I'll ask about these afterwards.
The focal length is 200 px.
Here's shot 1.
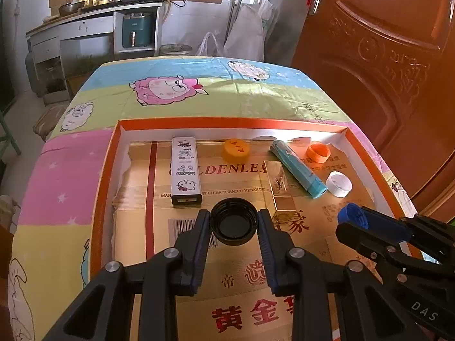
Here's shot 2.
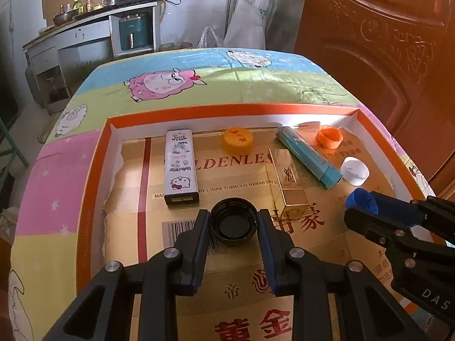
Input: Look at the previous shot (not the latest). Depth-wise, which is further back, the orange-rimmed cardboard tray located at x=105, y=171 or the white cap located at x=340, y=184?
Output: the white cap
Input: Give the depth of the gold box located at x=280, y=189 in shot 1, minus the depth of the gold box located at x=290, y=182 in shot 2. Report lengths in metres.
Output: 0.025 metres
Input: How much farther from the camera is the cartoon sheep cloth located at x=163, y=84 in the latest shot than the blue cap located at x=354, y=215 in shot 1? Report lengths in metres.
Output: 0.130 metres
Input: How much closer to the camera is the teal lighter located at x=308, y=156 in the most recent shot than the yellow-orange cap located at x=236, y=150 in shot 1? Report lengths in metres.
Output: 0.028 metres
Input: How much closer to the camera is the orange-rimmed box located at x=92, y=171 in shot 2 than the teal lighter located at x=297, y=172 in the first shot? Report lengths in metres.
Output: 0.079 metres
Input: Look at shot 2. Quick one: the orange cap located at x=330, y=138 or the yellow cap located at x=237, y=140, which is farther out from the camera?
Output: the orange cap
